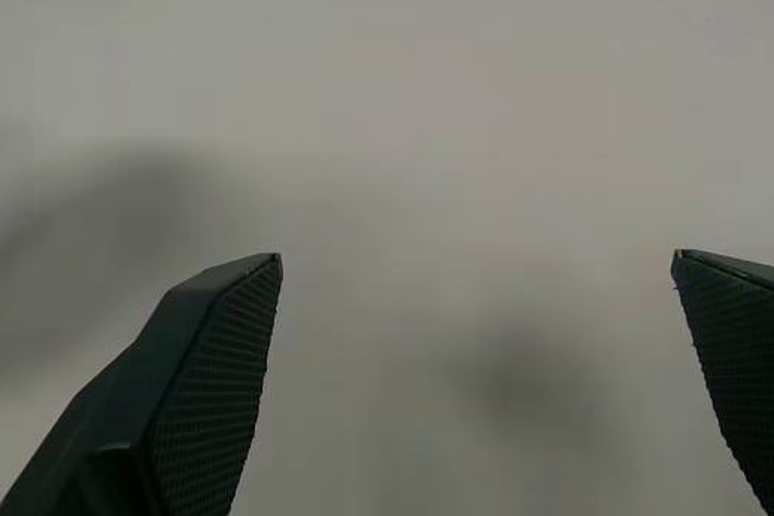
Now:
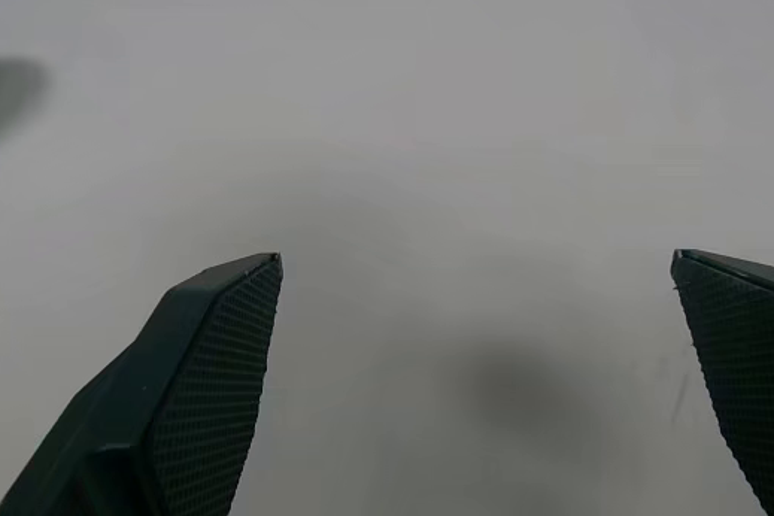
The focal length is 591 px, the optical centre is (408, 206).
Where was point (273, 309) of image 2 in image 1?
on the gripper
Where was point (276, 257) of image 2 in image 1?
on the gripper
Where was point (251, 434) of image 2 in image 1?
on the gripper
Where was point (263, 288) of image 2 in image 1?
on the gripper
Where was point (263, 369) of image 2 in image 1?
on the gripper
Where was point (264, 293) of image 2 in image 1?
on the gripper
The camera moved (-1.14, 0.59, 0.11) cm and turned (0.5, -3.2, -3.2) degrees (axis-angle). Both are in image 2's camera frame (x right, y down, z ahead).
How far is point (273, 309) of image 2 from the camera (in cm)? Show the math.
Match in image 1: it moves with the camera, so can't triangulate
Estimated depth ≈ 10.0 cm
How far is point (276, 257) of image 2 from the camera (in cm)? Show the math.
Match in image 1: it moves with the camera, so can't triangulate
Estimated depth ≈ 10.3 cm
